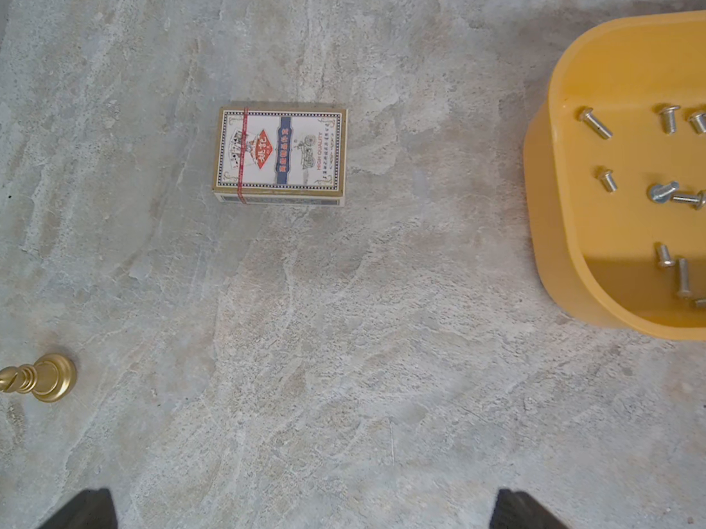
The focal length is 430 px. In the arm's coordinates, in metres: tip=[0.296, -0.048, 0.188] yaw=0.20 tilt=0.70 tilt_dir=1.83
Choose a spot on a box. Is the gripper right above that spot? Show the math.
Box: at (281, 150)
Spot straight below the gripper: (322, 416)
Offset right in the image ~ -0.024 m
Offset up in the image ~ 0.157 m
Image right, in the arm's axes = (cos(yaw), sin(yaw)) = (cos(0.20), sin(0.20)) = (0.980, 0.199)
Image up, in the arm's axes = (-sin(yaw), cos(yaw)) = (-0.199, 0.980)
Move = offset right * image right + offset up * image up = -0.024 * (0.980, 0.199) + 0.157 * (-0.199, 0.980) = (-0.055, 0.149) m
Goal = tip + move = (0.296, -0.048) + (-0.055, 0.149) = (0.241, 0.101) m
Length of the move = sqrt((-0.055)**2 + 0.149**2) = 0.159 m
Lined up (within 0.02 m)? 0.159 >= 0.02, so no
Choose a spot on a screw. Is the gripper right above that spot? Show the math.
Screw: at (585, 115)
Spot straight below the gripper: (322, 416)
Offset right in the image ~ 0.174 m
Offset up in the image ~ 0.176 m
Image right, in the arm's axes = (cos(yaw), sin(yaw)) = (cos(0.20), sin(0.20)) = (0.980, 0.199)
Image up, in the arm's axes = (-sin(yaw), cos(yaw)) = (-0.199, 0.980)
Move = offset right * image right + offset up * image up = 0.174 * (0.980, 0.199) + 0.176 * (-0.199, 0.980) = (0.135, 0.207) m
Goal = tip + move = (0.296, -0.048) + (0.135, 0.207) = (0.431, 0.159) m
Length of the move = sqrt(0.135**2 + 0.207**2) = 0.247 m
Lined up (within 0.02 m)? 0.247 >= 0.02, so no
